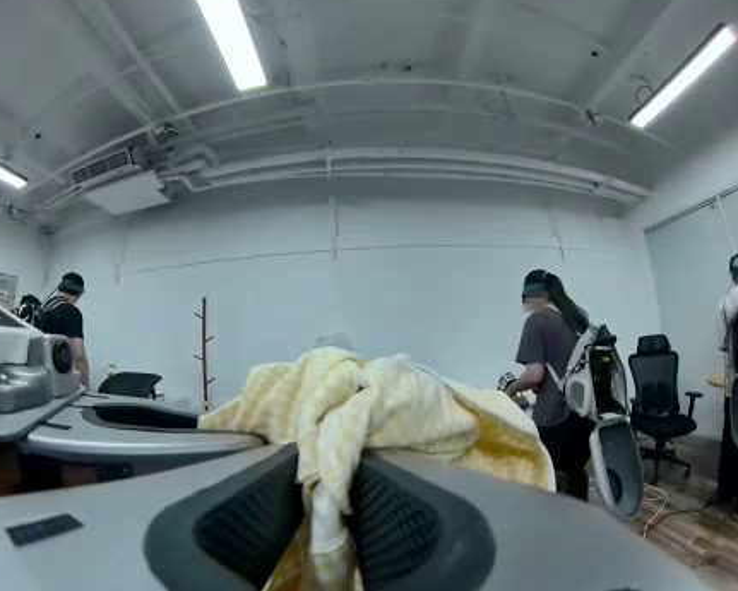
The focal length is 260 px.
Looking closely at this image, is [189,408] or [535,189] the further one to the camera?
[535,189]

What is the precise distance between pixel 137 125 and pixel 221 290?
1.987 m

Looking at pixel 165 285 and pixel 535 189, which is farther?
pixel 535 189

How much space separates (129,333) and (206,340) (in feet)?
3.377

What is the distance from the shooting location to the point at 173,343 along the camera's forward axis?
204.7 cm

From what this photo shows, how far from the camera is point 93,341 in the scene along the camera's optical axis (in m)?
1.940

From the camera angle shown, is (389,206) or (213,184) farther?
(389,206)

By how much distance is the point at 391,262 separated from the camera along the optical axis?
2363mm

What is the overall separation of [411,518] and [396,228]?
2.475 meters

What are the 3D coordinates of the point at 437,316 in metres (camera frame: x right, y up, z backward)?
(0.614, -0.180, -2.303)

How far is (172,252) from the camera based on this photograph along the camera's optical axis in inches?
87.60

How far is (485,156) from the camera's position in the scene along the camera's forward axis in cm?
203.5

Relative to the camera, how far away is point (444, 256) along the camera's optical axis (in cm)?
241.6

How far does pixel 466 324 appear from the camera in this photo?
2.307 meters

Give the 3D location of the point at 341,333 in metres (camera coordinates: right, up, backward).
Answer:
(-0.234, -0.327, -2.205)

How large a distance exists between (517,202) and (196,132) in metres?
3.299

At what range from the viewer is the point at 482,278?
240.1 centimetres

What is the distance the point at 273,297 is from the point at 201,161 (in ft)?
4.553

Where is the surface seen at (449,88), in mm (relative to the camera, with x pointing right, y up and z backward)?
(855, 2053, -2206)

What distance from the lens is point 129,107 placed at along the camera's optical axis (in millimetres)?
1370

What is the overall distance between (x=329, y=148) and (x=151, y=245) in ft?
7.139
